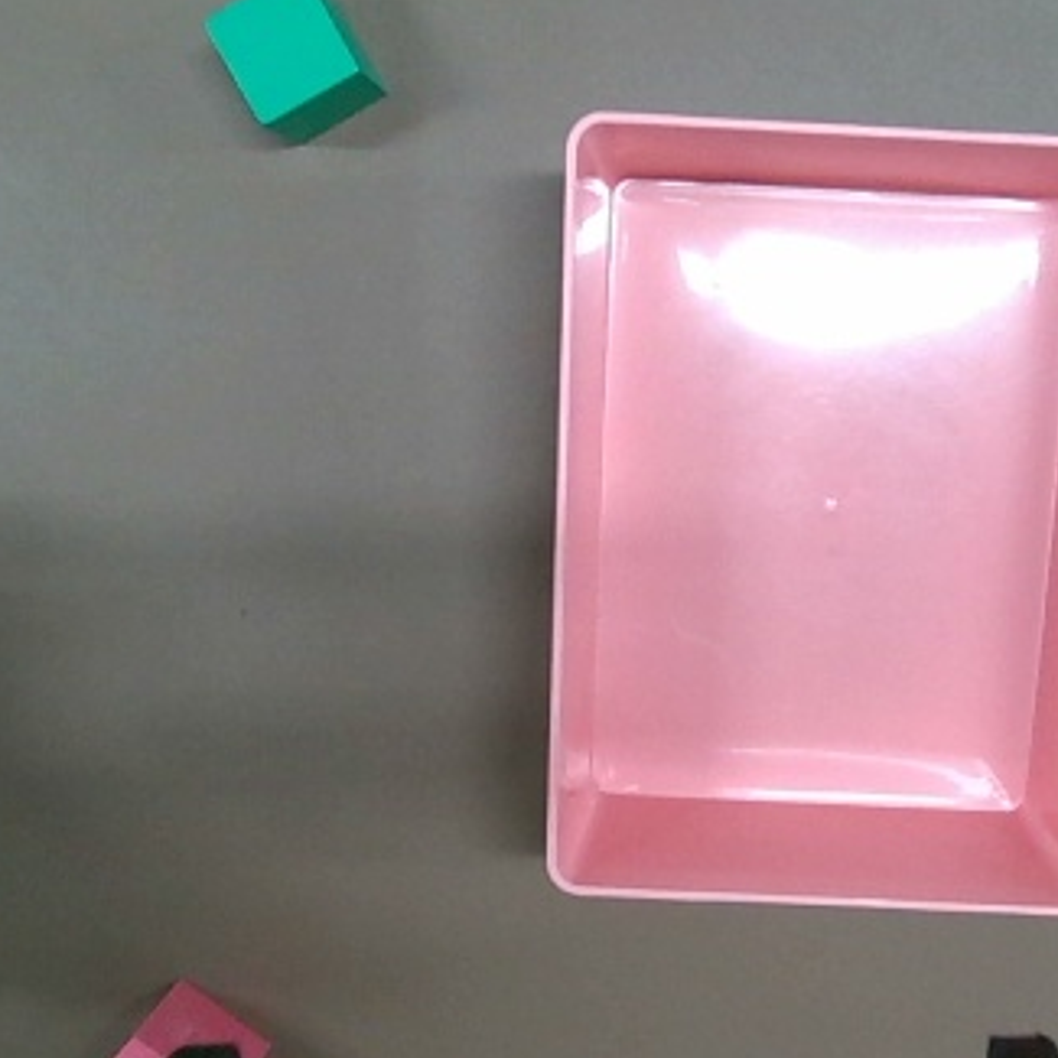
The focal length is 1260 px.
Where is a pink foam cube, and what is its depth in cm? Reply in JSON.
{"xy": [183, 1017], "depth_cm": 64.4}
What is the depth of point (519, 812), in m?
0.641
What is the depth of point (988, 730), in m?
0.632
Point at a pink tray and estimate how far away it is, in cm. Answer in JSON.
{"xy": [864, 356], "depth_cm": 59.5}
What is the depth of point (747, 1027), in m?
0.665
